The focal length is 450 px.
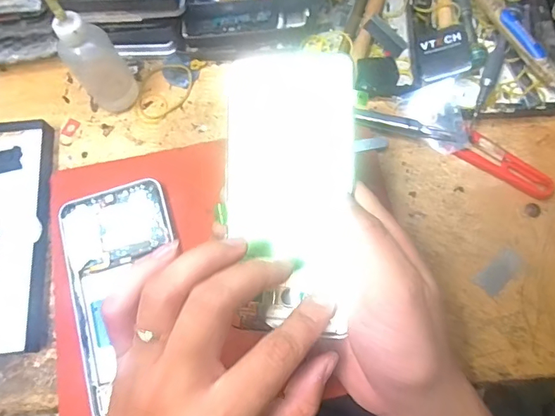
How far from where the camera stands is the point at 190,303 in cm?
19.9

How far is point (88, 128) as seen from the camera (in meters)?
0.373

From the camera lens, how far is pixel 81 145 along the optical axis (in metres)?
0.370

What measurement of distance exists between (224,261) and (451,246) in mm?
189

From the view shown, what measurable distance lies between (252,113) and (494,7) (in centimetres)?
22.8

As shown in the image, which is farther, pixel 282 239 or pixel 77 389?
pixel 77 389

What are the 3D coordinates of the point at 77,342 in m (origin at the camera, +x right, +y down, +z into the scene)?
(-0.137, 0.092, 0.312)

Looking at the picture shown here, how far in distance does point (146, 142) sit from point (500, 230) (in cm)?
28.4

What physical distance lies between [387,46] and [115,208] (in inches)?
9.92

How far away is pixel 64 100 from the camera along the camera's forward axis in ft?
1.244

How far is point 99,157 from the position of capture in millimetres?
367

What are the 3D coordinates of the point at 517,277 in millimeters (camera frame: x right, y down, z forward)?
(173, 50, 315)

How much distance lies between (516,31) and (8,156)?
0.411 metres

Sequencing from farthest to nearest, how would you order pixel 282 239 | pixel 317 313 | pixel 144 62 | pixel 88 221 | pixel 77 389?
pixel 144 62 → pixel 88 221 → pixel 77 389 → pixel 282 239 → pixel 317 313

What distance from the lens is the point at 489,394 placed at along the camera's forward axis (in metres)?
0.823

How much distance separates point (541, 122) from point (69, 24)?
0.351 metres

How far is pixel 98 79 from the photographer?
34.3 centimetres

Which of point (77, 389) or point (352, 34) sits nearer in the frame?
point (77, 389)

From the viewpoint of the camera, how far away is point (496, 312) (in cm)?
30.9

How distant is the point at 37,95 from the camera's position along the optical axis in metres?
0.379

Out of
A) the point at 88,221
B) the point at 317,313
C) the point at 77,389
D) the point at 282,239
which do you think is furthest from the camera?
the point at 88,221

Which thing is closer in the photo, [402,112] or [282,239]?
[282,239]

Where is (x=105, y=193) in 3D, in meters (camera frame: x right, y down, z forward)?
(-0.129, -0.011, 0.341)
